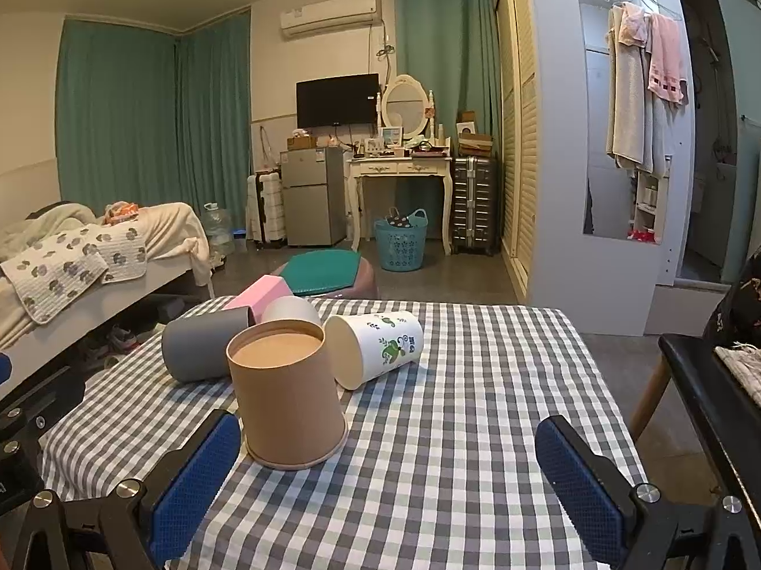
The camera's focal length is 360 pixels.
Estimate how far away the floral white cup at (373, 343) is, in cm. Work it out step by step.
Physical size ~ 6.0 cm
Endpoints: (372, 314), (375, 378)
Size in the image = sqrt((375 - 372)**2 + (378 - 314)**2) = 64 px
Distance from the camera = focal length * physical size / size in the image = 360 * 6.0 / 64 = 33.8 cm
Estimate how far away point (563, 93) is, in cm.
103.4
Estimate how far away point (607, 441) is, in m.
0.24
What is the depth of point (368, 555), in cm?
17.3
